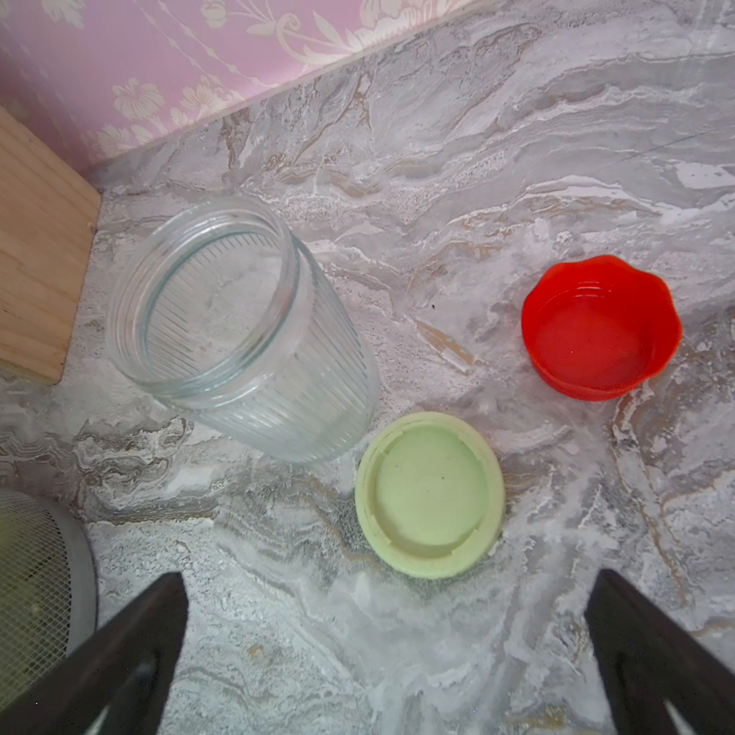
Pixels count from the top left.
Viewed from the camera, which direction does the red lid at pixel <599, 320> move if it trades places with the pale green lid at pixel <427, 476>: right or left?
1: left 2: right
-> 1
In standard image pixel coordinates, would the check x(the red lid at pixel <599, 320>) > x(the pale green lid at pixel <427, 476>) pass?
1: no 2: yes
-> 2
